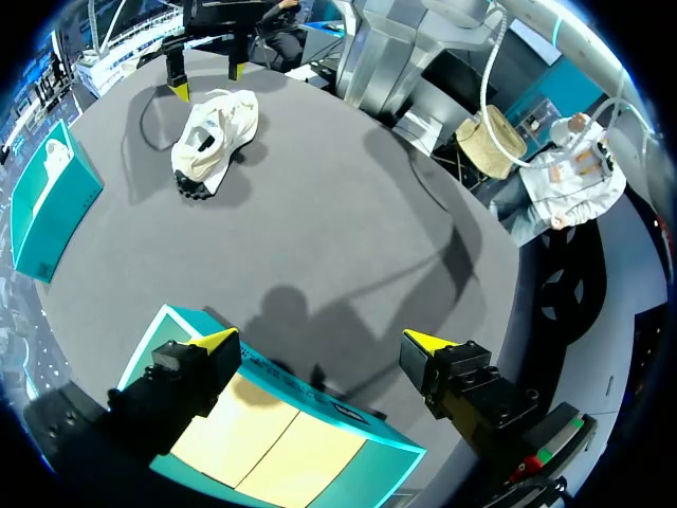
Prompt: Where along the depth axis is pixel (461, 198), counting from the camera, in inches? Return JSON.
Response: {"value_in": 20.7}

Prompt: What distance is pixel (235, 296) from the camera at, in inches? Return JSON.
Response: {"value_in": 13.0}

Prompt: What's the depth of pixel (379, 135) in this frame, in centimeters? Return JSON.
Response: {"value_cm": 51.3}

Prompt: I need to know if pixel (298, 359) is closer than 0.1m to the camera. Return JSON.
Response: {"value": false}

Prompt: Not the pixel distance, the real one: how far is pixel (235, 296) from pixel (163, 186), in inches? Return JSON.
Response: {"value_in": 10.9}

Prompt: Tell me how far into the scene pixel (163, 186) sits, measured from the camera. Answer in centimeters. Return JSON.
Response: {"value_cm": 34.4}

